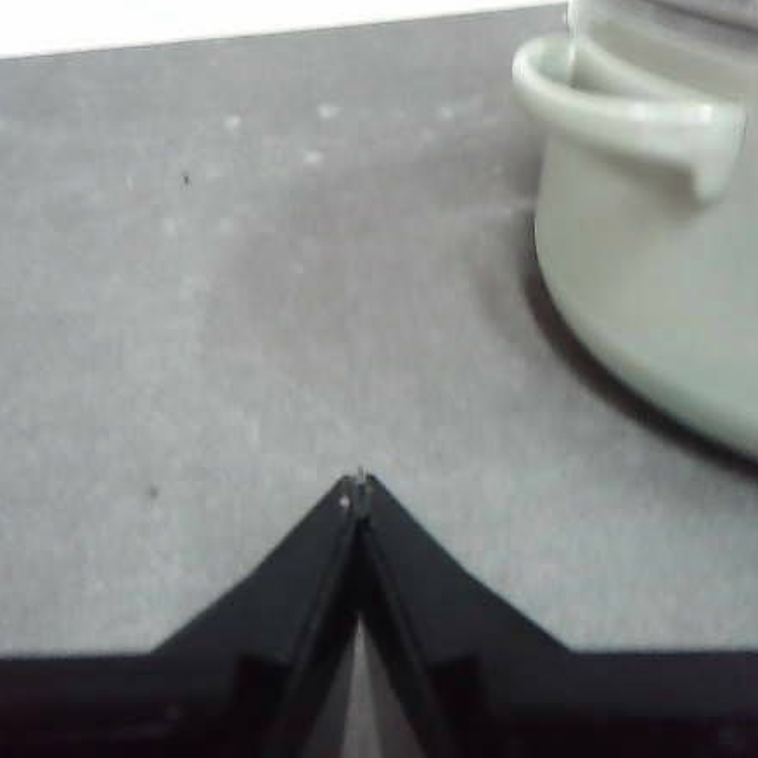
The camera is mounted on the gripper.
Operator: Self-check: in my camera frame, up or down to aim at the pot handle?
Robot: up
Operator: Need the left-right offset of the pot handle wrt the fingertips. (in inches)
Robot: 2.7 right
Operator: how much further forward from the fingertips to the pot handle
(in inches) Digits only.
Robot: 3.9
